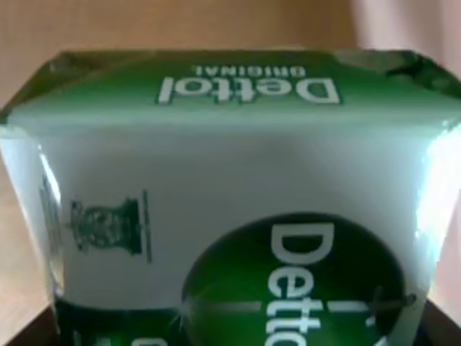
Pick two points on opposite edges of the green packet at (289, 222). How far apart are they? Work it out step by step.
Real size ~ 5.2 cm
Edge pixels: (27, 222), (448, 222)
Apparent size = 448 - 27 = 421 px
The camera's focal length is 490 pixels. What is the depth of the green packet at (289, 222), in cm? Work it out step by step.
Depth = focal length * real size / apparent size = 490 * 5.2 / 421 = 6.1 cm
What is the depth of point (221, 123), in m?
0.05
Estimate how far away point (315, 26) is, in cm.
22.2
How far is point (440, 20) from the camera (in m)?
0.22
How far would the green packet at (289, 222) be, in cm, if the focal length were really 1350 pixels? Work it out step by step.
Depth = focal length * real size / apparent size = 1350 * 5.2 / 421 = 16.7 cm
